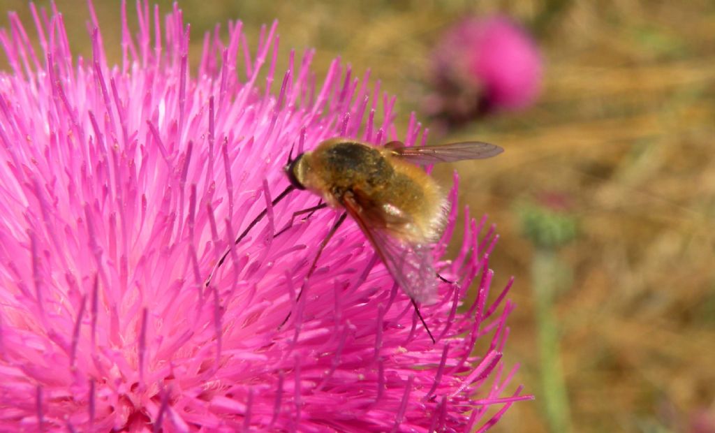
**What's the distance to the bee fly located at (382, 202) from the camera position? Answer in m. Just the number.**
0.068

